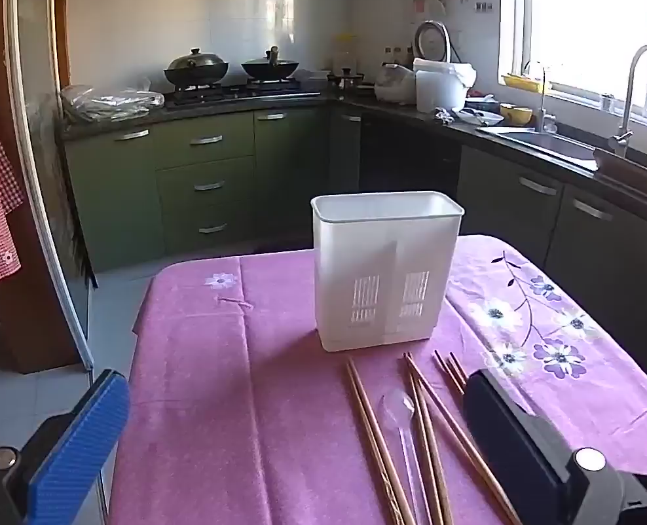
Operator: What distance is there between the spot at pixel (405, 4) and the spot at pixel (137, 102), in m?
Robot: Around 1.517 metres.
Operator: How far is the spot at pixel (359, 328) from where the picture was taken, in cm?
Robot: The depth is 42.0 centimetres.
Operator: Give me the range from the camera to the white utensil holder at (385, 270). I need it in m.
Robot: The depth is 0.385 metres.
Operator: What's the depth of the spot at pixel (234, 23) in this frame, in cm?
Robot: 195.9 centimetres or so.
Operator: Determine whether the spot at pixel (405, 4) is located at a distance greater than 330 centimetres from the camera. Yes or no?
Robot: no
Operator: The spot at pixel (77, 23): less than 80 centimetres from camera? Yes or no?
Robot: no
